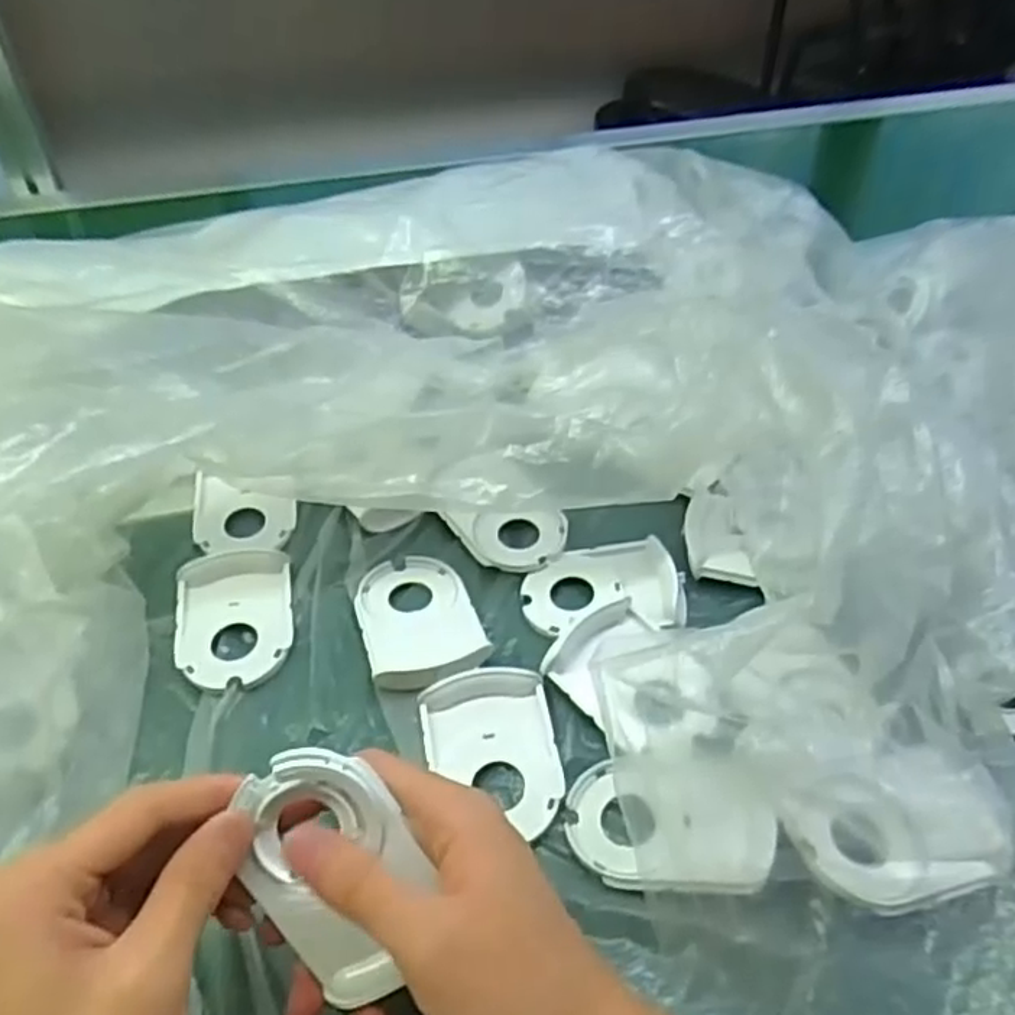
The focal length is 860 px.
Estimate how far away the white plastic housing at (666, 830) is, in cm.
35.7
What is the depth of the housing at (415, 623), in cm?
44.4
